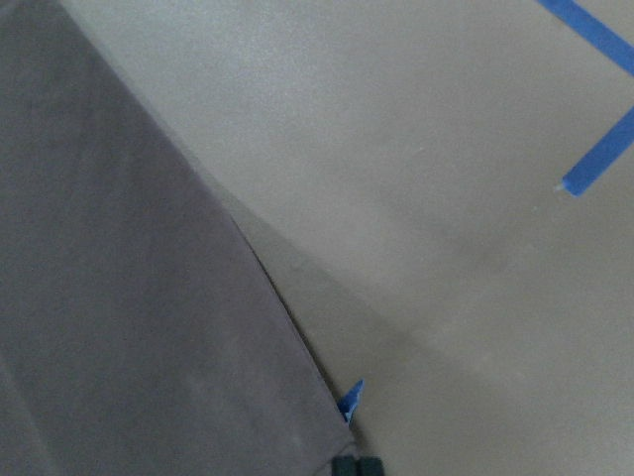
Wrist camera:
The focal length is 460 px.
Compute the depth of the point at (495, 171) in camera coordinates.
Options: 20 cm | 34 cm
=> 20 cm
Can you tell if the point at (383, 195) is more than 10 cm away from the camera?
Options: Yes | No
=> Yes
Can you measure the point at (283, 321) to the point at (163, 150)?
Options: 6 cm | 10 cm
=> 10 cm
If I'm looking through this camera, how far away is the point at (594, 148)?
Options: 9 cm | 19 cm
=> 19 cm
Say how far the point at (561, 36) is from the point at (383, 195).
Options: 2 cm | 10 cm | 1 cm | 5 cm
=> 10 cm
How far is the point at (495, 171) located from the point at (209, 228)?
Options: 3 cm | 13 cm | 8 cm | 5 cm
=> 13 cm
